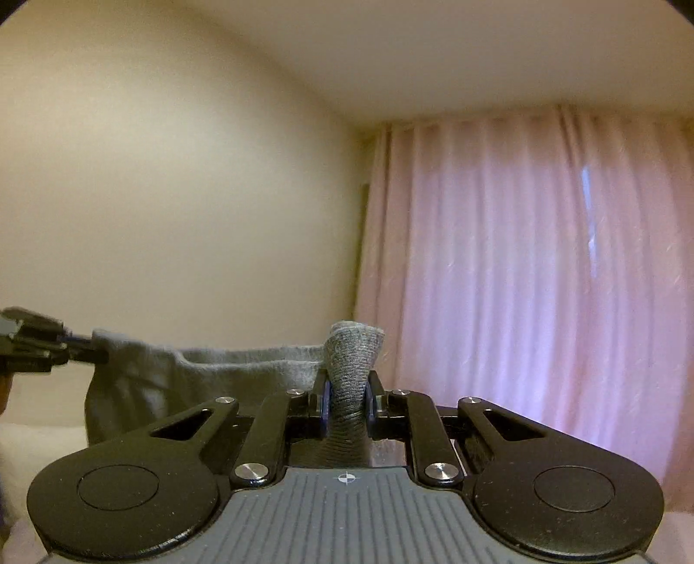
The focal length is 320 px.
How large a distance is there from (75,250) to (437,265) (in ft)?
5.823

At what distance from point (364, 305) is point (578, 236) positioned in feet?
4.486

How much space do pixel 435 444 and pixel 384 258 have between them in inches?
78.48

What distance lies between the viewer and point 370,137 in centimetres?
223.6

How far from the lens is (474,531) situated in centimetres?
4.1

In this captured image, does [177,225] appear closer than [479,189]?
Yes

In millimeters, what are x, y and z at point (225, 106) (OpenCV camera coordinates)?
(-572, -960, 1302)

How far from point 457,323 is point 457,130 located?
4.021 feet

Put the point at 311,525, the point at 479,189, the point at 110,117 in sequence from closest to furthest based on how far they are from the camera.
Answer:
the point at 311,525
the point at 110,117
the point at 479,189

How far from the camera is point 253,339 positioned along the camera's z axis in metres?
1.563

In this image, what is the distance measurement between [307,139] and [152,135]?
3.181 feet

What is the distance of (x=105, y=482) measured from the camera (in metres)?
0.044

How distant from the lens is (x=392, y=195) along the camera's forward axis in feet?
6.662

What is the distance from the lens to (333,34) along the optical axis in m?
1.283

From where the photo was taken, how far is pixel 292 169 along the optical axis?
1.701m

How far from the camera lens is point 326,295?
198.7 centimetres

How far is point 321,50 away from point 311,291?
1.449m

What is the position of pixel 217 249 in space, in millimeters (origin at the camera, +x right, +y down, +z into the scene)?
(-561, -235, 1378)

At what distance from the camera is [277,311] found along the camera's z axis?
66.33 inches

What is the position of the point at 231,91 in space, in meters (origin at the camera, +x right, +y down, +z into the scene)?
(-0.557, -1.071, 1.315)

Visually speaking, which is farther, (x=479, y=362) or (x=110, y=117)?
(x=479, y=362)

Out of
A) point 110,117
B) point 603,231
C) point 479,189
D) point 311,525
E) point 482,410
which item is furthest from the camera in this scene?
point 479,189

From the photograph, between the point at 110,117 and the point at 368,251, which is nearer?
the point at 110,117
